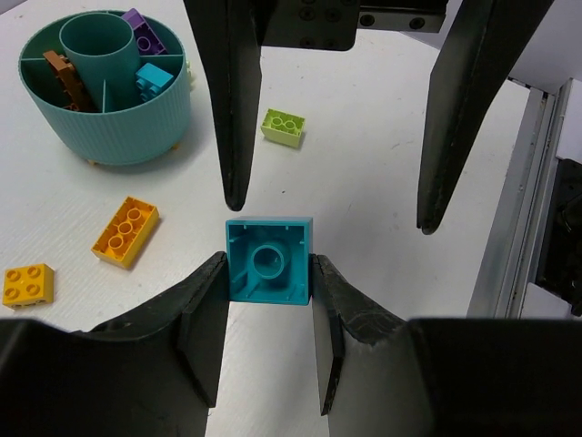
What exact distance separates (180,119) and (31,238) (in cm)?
18.7

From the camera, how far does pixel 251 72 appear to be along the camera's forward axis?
13.2cm

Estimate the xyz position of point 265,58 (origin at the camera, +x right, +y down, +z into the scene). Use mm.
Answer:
(-26, -233, 507)

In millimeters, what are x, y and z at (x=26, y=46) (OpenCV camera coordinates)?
(-242, -165, 333)

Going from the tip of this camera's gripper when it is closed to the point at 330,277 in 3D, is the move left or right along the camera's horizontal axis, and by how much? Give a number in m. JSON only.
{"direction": "right", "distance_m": 0.020}

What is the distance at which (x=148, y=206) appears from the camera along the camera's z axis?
35.1cm

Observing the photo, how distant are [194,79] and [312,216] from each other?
24.7 centimetres

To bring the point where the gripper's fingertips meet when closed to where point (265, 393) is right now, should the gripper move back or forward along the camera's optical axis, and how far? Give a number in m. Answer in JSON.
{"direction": "forward", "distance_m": 0.155}

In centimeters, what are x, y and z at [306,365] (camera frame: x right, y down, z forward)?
(2.0, 12.9, 32.0)

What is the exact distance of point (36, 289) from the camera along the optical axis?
0.988 feet

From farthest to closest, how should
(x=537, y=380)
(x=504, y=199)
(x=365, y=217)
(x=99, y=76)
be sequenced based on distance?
1. (x=504, y=199)
2. (x=365, y=217)
3. (x=99, y=76)
4. (x=537, y=380)

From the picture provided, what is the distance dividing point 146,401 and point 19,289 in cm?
31.5

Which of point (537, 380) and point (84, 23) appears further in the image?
point (84, 23)

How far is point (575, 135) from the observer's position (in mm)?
501

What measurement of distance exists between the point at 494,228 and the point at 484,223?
14 mm

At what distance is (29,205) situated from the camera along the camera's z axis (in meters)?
0.360

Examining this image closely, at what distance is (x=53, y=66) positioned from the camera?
12.35 inches

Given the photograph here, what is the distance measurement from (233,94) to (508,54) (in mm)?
80

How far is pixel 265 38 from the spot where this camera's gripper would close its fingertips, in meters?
0.098

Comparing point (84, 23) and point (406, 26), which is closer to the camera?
point (406, 26)

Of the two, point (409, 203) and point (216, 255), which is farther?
point (409, 203)

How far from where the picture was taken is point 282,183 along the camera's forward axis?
40.9 cm

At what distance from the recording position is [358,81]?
0.508 meters

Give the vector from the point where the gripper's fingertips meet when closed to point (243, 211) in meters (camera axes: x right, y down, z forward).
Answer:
(-0.039, -0.028, 0.237)

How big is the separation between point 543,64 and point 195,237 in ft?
1.960

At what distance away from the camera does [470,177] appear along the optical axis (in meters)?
0.449

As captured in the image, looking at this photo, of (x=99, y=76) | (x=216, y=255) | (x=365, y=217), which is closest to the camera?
(x=216, y=255)
